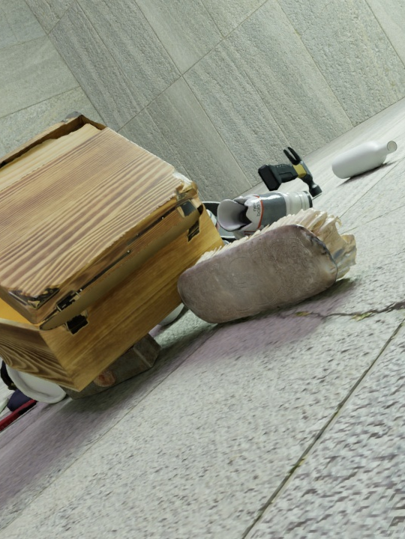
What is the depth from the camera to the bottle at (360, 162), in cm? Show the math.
Opposite edges: (332, 170), (397, 144)
Actual size across the view ≈ 13.4 cm
Size in the image = √((397 - 332)² + (170 - 144)²) = 70 px
Focal length ≈ 690 px
Depth = focal length · actual size / size in the image = 690 · 13.4 / 70 = 132.1 cm
